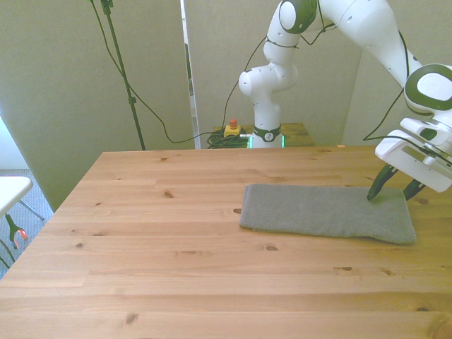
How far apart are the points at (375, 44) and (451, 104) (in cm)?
23.4
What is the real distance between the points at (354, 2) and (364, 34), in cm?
7.7
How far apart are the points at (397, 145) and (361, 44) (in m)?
0.279
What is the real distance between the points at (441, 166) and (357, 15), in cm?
39.7
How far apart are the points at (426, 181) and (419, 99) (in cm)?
18.8
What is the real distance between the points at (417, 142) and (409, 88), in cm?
12.1
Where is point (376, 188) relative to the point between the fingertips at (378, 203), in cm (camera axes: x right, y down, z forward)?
-2.4, -3.9, -3.1
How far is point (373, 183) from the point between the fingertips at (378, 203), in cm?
5.7
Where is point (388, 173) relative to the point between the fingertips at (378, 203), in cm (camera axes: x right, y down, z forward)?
-0.5, -7.5, -5.0
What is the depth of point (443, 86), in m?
0.560
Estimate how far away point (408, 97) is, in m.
0.611
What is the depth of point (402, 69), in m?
0.703
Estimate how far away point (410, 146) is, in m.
0.604
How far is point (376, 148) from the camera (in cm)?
63.5
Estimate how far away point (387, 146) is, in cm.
60.8
